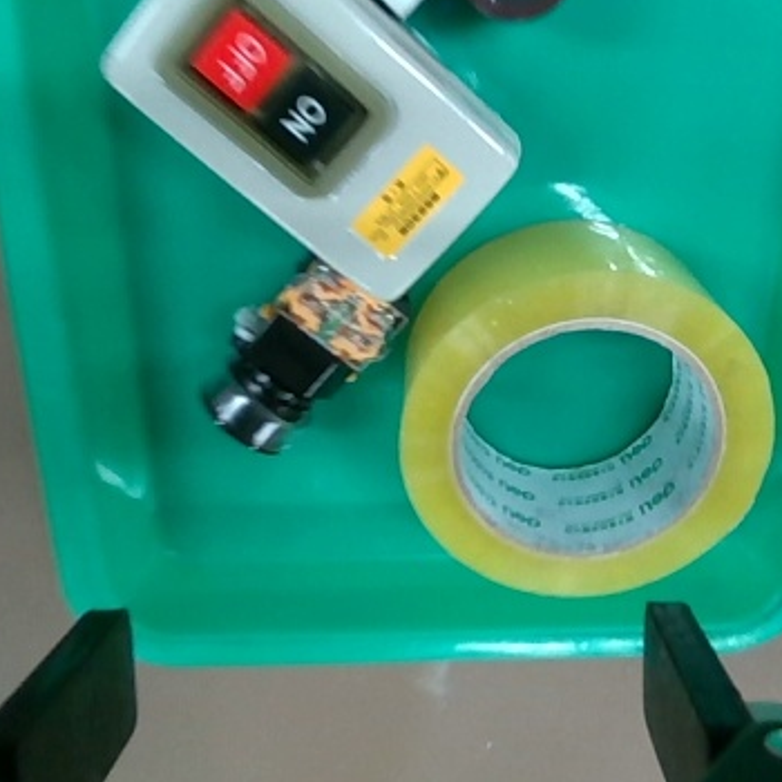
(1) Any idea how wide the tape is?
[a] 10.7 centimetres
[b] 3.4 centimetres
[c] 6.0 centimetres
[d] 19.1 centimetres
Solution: [a] 10.7 centimetres
